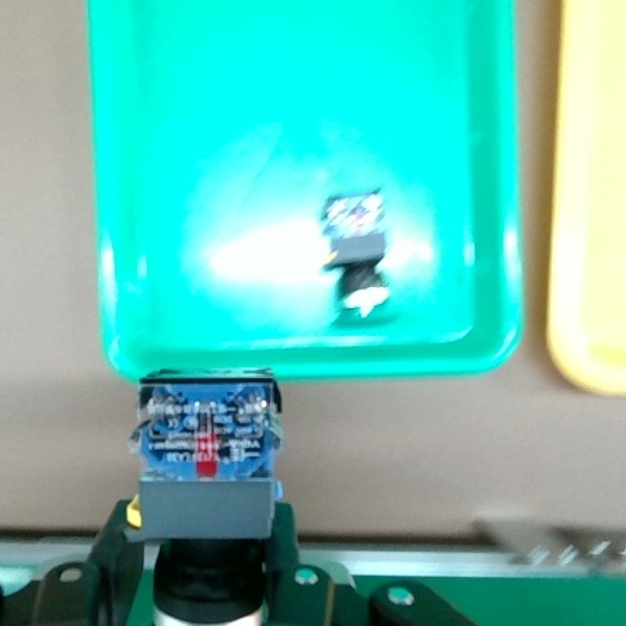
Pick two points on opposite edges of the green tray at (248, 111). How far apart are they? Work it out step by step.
Actual size ~ 24.8 cm
Edge pixels: (97, 192), (515, 180)
Apparent size = sqrt((515 - 97)**2 + (192 - 180)**2) = 418 px
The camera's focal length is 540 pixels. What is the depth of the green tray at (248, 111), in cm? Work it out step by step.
Depth = focal length * actual size / apparent size = 540 * 24.8 / 418 = 32.0 cm
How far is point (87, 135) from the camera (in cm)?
35.5
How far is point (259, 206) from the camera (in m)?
0.35
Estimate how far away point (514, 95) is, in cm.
31.0
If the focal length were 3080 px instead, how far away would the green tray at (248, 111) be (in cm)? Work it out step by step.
Depth = focal length * actual size / apparent size = 3080 * 24.8 / 418 = 182.7 cm
